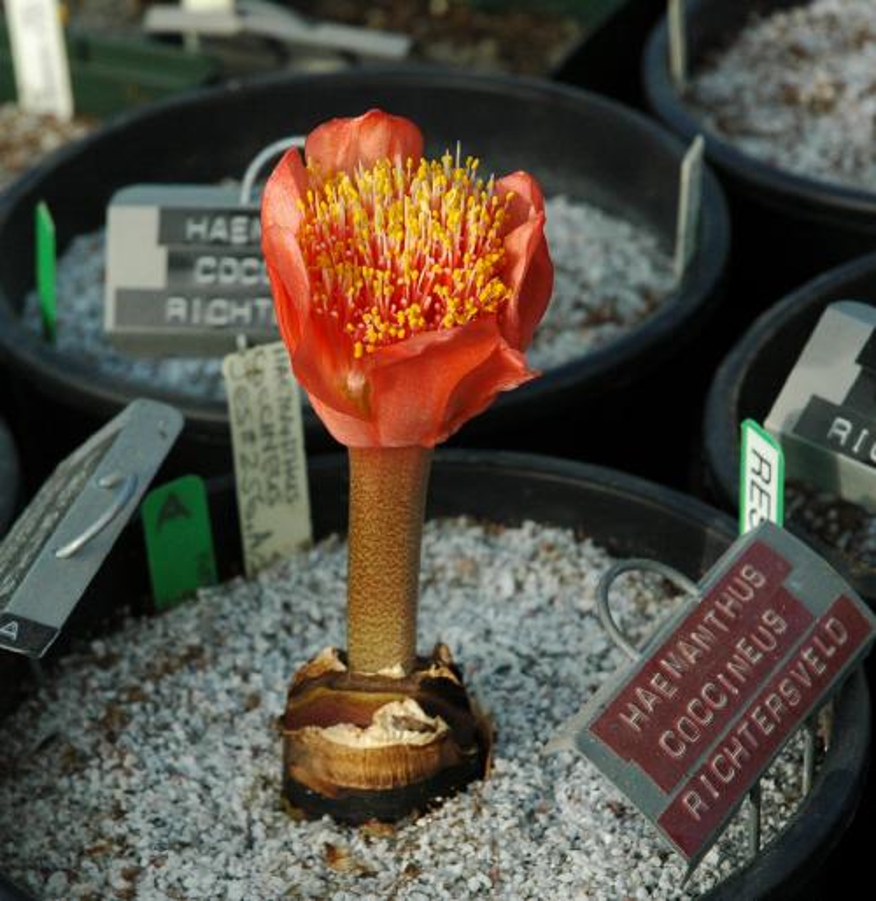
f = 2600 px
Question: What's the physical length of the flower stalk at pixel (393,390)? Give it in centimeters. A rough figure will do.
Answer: 14

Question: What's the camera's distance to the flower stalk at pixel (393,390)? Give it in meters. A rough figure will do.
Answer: 0.50

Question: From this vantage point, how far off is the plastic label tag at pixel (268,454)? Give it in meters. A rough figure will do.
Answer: 0.62

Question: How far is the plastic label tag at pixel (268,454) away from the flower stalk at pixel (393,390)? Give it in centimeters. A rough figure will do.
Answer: 13

